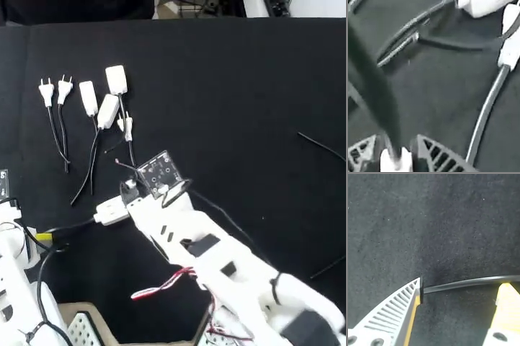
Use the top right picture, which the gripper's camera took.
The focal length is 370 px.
distance camera the spot at pixel (x=508, y=39)
Reply in plain English.
=> I'd estimate 8.3 in.
dist the spot at pixel (x=511, y=56) to the spot at pixel (x=397, y=152)? Reply in plain English.
=> Best guess: 4.5 in.
20 in — is the spot at pixel (x=374, y=51) closer than that to the camera?
=> yes
Which is closer: the spot at pixel (x=397, y=152), the spot at pixel (x=460, y=121)? Reply in plain English.
=> The nearer one is the spot at pixel (x=397, y=152).
Any idea how far the spot at pixel (x=374, y=51) is from the spot at pixel (x=517, y=104)? Reply in plain English.
=> Straight line: 3.3 in.
Measure the spot at pixel (x=508, y=39) to the spot at pixel (x=417, y=61), straight line. Reply in plain English.
=> roughly 2.1 in
Work out how far the spot at pixel (x=417, y=61) is from the camera's viewpoint. Reply in plain English.
=> It's about 8.3 in away.
